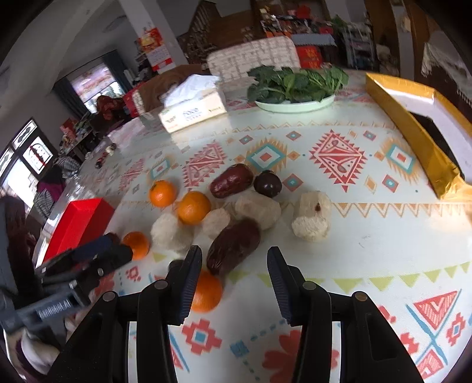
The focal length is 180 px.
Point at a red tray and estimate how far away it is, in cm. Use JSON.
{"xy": [82, 218], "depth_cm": 31.3}
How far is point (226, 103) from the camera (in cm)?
38.9
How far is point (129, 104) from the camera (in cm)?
221.4
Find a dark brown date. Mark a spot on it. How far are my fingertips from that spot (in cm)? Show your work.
Where the fingertips would meet: at (234, 253), depth ≈ 12.9 cm
Dark brown date: at (236, 178), depth ≈ 18.1 cm
Forward = object depth − fingertip depth = 18.1 − 12.9 = 5.2 cm
Right of the fingertips ≈ 0.2 cm
Down from the fingertips ≈ -6.1 cm
Distance = √(forward² + right² + down²) = √(5.2² + 0.2² + (-6.1)²) = 8.0 cm
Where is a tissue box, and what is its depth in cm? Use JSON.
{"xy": [209, 104], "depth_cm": 32.7}
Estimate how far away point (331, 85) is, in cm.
22.9
